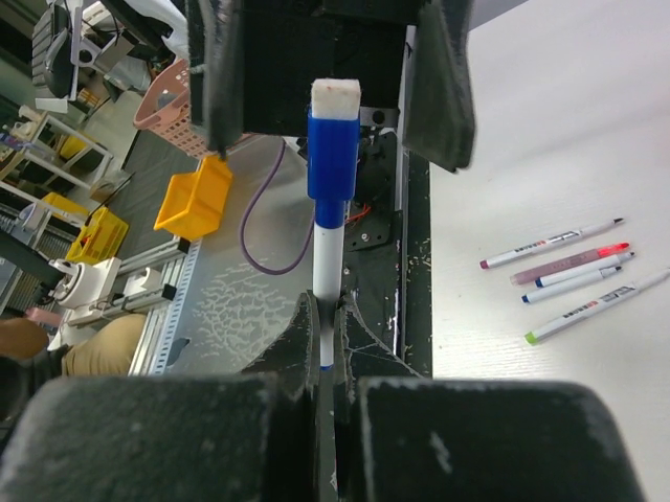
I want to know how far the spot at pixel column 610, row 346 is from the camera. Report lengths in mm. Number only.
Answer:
343
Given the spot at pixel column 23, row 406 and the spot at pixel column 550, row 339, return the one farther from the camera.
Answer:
spot at pixel column 23, row 406
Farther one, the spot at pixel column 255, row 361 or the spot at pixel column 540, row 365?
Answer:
spot at pixel column 540, row 365
